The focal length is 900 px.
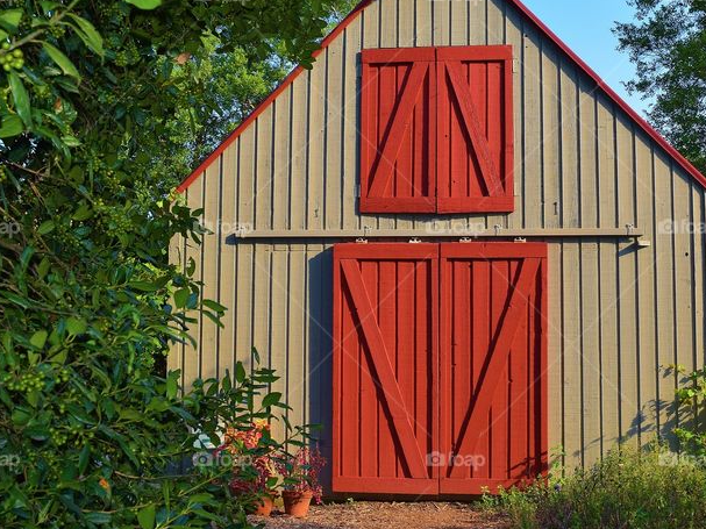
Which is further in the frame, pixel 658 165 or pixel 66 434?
pixel 658 165

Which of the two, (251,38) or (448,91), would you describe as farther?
(448,91)

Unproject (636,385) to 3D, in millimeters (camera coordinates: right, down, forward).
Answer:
(2709, 1158, 8386)

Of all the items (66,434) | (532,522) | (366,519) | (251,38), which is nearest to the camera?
(66,434)

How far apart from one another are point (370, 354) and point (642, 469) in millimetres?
2958

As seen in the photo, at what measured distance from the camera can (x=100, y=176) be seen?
8.38 ft

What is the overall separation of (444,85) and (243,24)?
5.59 meters

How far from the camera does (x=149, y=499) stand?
94.6 inches

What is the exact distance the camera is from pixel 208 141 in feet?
74.5

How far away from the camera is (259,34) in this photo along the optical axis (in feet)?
11.9

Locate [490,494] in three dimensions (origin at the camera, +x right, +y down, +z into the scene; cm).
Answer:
(130, 218, 846)

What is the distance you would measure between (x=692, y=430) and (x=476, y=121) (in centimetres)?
363

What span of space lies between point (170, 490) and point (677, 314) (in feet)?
22.6

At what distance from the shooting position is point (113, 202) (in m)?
2.61

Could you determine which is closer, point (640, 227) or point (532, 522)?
point (532, 522)

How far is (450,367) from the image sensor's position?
28.5 ft

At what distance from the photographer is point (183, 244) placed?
31.4 ft

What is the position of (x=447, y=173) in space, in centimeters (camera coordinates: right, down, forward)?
(93, -90, 881)

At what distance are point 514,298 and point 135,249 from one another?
20.8 ft

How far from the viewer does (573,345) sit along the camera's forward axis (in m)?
8.54

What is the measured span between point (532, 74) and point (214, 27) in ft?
20.1

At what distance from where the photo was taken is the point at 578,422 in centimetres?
845

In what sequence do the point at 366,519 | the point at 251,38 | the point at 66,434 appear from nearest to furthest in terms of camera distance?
1. the point at 66,434
2. the point at 251,38
3. the point at 366,519
